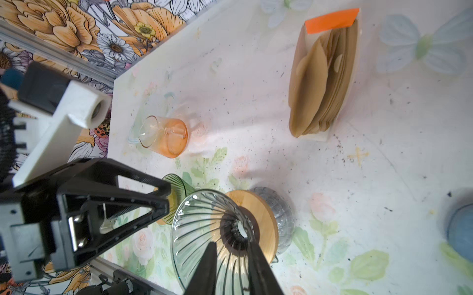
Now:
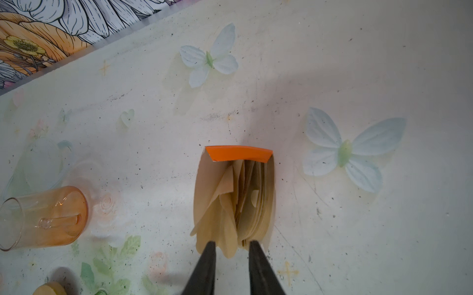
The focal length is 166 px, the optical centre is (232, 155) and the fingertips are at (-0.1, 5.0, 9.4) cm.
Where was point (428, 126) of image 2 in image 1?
out of view
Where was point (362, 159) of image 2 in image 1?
[443, 47]
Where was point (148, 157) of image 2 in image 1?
[233, 90]
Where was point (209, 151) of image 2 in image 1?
[306, 25]
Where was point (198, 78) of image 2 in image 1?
[276, 19]
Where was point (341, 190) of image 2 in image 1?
[417, 79]
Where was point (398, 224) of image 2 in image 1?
out of view
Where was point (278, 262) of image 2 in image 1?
[349, 148]
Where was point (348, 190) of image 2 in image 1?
[426, 77]
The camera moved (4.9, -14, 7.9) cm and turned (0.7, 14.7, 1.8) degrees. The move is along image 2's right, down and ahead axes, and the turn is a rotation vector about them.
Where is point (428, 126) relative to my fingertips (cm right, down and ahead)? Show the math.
Match in image 1: out of view, so can't triangulate
Estimated depth ≈ 18.2 cm
Right of the camera = (x - centre x) * depth / focal length = (428 - 232) * 18.2 / 166 = 21.5 cm
Down from the camera = (y - centre y) * depth / focal length = (126 - 155) * 18.2 / 166 = -3.2 cm
Offset = (right, down, depth) - fingertips = (21.5, -3.2, 18.2) - (-0.1, 5.0, 9.4) = (21.6, -8.2, 8.8) cm
If I closed now, would that point be between the fingertips? no
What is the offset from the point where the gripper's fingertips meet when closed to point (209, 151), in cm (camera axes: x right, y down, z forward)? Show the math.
Match in image 1: (306, 25)
Lens distortion: small, but non-square pixels can throw off triangulation
Estimated depth ≈ 13.0 cm
Right of the camera = (x - centre x) * depth / focal length = (209 - 232) * 13.0 / 166 = -1.8 cm
Down from the camera = (y - centre y) * depth / focal length = (151 - 155) * 13.0 / 166 = -0.3 cm
Offset = (right, down, depth) - fingertips = (-1.8, -0.3, 13.0) - (-0.1, 5.0, 9.4) = (-1.7, -5.3, 3.6) cm
If I closed now, would that point be between the fingertips? no
